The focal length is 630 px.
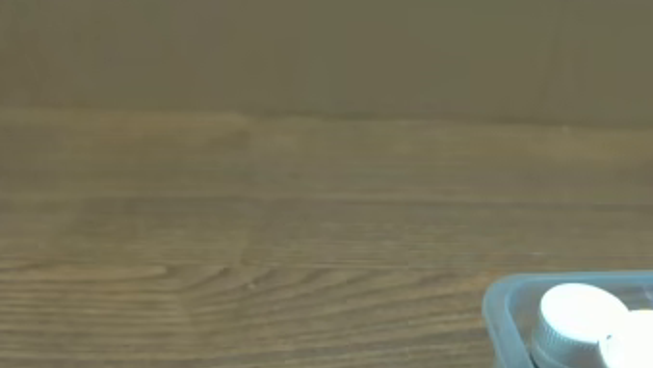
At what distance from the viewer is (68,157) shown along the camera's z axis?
53.2 cm

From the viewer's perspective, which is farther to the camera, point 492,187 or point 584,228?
point 492,187

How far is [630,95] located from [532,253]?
0.938ft

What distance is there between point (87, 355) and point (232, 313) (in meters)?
0.080

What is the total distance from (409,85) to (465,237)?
0.218 m

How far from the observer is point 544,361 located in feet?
0.651

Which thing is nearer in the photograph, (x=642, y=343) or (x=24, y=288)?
(x=642, y=343)

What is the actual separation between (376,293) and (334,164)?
0.172m

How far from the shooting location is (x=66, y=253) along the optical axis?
41.2 centimetres

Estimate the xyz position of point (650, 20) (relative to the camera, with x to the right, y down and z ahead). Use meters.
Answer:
(0.306, -0.155, 0.581)

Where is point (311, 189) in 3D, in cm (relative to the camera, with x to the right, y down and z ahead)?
(-1.2, 0.5, 49.5)

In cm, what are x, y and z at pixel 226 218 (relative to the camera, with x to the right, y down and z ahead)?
(-7.2, 2.5, 45.4)

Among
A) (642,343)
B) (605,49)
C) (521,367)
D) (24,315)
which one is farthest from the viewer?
(605,49)

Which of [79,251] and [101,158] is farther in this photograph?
[101,158]

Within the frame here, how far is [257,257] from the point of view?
414 mm

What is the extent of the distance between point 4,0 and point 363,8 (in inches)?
12.74

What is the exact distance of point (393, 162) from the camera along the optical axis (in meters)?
0.541

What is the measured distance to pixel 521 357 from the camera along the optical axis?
202 mm

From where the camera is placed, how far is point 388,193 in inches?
19.53

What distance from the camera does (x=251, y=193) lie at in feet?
1.605

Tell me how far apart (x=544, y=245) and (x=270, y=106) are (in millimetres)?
307

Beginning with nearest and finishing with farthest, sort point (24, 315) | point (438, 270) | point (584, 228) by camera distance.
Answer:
1. point (24, 315)
2. point (438, 270)
3. point (584, 228)

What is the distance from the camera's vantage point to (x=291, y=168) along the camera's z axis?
1.730ft
